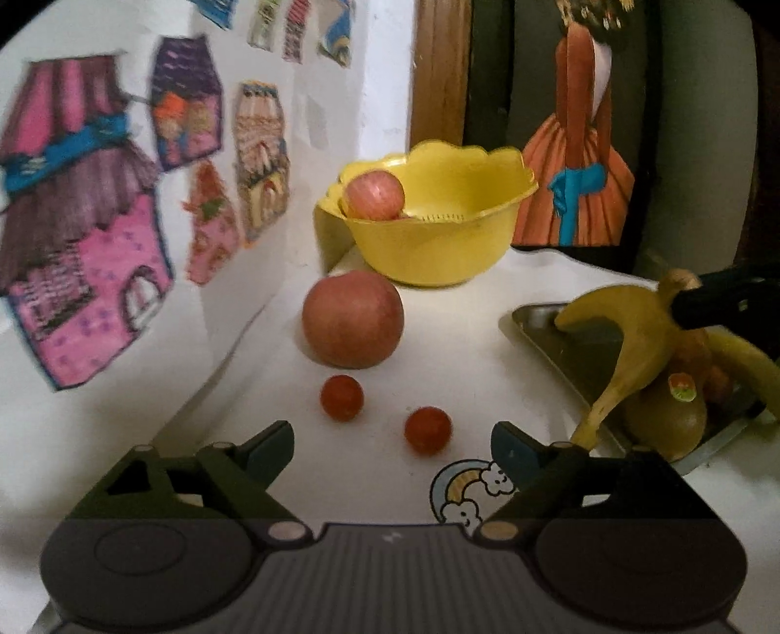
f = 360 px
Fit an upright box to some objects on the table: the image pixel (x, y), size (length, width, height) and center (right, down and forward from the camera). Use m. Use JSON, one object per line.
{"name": "red cherry tomato", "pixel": [428, 430], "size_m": [0.021, 0.017, 0.022], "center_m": [0.018, 0.060, 0.176]}
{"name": "red cherry tomato", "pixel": [341, 397], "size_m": [0.023, 0.017, 0.020], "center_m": [-0.027, 0.047, 0.196]}

